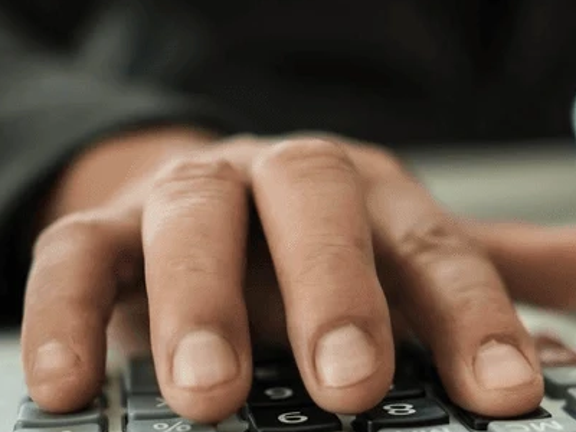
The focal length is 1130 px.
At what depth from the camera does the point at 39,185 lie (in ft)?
1.57

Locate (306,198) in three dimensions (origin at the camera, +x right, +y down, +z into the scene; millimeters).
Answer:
(5, -5, 323)

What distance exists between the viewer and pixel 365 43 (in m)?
0.89

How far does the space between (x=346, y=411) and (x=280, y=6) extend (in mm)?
659

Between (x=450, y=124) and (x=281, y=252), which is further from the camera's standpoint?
(x=450, y=124)

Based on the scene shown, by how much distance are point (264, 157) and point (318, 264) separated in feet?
0.20

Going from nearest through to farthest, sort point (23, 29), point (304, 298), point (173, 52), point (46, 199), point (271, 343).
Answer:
point (304, 298), point (271, 343), point (46, 199), point (23, 29), point (173, 52)

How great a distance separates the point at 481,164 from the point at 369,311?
0.61m

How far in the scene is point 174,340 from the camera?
286 millimetres

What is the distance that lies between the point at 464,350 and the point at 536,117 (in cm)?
72

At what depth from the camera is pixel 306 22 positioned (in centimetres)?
89

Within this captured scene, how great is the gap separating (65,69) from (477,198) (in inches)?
10.7

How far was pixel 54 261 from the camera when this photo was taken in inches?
13.0

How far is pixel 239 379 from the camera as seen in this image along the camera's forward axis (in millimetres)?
275

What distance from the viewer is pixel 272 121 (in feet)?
2.89

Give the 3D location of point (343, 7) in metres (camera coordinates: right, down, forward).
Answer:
(0.04, -0.16, 0.89)

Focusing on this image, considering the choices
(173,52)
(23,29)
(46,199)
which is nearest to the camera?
(46,199)

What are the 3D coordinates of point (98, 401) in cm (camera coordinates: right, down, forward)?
(-5, 5, 31)

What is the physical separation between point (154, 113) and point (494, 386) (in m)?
0.26

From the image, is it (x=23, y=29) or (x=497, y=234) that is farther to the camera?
(x=23, y=29)

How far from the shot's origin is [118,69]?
0.94 meters

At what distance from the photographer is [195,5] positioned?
894 mm

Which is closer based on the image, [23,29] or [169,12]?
[23,29]
